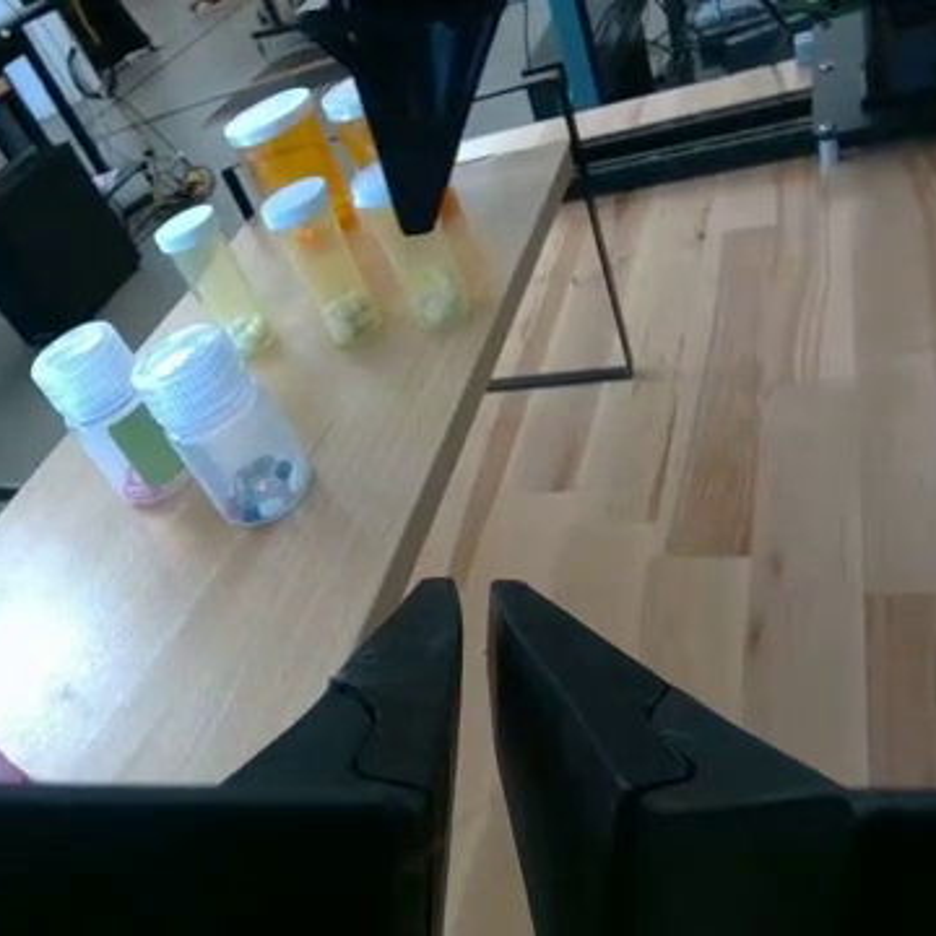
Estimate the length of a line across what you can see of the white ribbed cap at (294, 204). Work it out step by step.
Real span: about 2.5 cm
Edge pixels: (266, 219), (326, 188)
Span in the image = sqrt((326 - 266)^2 + (219 - 188)^2) = 68 px
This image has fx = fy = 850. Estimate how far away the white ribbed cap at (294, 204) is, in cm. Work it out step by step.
Distance from the camera = focal length * real span / span in the image = 850 * 2.5 / 68 = 31.2 cm
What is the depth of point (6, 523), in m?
0.34
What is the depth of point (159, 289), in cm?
309.2
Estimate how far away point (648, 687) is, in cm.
7.5
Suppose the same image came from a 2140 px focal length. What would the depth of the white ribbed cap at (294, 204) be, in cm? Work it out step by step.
Distance from the camera = focal length * real span / span in the image = 2140 * 2.5 / 68 = 78.7 cm
